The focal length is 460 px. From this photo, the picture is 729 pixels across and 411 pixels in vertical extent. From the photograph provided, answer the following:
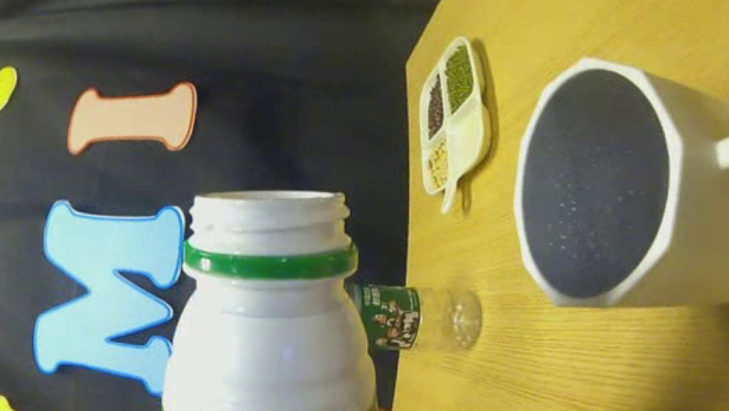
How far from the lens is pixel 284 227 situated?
0.093 m

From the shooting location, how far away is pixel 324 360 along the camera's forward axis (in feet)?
0.308

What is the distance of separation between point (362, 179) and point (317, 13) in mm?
378

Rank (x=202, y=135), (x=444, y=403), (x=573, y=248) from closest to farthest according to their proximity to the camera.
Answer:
(x=573, y=248) → (x=444, y=403) → (x=202, y=135)

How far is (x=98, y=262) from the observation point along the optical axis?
69.7cm

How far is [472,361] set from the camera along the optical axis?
38.2 centimetres

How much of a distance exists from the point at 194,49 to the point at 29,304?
66.0 cm

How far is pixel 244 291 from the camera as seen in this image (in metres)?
0.092

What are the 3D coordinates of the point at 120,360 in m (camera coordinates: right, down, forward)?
(-0.398, 0.296, 0.638)

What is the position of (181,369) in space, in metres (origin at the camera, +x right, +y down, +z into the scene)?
(-0.041, 0.043, 0.092)

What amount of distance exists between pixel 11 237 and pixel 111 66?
0.471 meters

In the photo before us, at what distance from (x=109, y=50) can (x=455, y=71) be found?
28.53 inches

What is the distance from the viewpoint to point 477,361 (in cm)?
37.1

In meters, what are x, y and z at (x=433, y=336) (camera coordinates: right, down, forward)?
(0.061, 0.125, 0.369)

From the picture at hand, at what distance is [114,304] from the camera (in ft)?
2.212

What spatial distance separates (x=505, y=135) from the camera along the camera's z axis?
1.328 feet

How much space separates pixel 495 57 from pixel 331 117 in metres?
0.451

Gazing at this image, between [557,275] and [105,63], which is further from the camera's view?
[105,63]

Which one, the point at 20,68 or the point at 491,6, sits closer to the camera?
the point at 491,6

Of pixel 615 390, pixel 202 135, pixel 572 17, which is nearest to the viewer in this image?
pixel 615 390

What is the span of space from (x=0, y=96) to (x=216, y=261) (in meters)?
1.088

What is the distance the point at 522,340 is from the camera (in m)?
0.298
